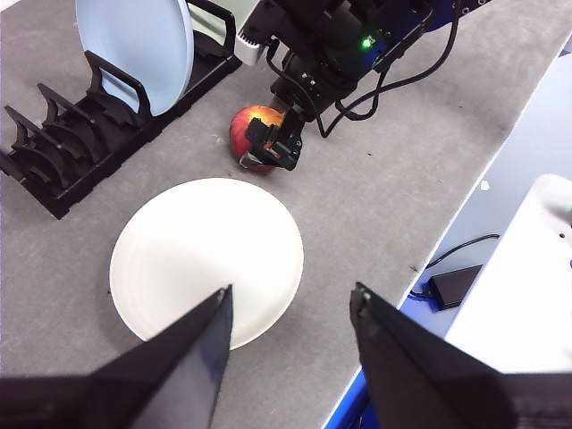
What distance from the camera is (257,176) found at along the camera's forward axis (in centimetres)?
51.3

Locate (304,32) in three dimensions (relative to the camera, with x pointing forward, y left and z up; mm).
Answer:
(363, -10, 163)

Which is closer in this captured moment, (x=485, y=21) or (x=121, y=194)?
(x=121, y=194)

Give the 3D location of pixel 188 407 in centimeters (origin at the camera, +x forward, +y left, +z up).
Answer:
(9.1, 2.3, -4.3)

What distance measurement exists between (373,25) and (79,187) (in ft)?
1.223

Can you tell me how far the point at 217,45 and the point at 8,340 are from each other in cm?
45.3

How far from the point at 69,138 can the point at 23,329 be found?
0.227 m

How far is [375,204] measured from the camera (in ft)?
1.613

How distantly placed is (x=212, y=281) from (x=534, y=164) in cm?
124.7

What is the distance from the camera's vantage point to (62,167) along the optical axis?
47.8 cm

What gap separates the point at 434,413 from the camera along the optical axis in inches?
2.95

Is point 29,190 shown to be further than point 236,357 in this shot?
Yes

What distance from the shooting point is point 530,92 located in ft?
1.913

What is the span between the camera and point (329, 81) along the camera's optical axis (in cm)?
39.8

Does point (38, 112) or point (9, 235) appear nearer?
point (9, 235)

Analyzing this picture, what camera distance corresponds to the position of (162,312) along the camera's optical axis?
41.7 centimetres

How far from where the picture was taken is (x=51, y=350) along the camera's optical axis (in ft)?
1.340

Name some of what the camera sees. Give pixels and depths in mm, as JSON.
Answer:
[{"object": "blue plate", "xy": [135, 46], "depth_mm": 511}, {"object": "red apple", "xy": [239, 132], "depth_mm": 470}, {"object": "yellow plate", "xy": [206, 259], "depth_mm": 448}, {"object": "plate rack", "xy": [81, 152], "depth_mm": 495}]
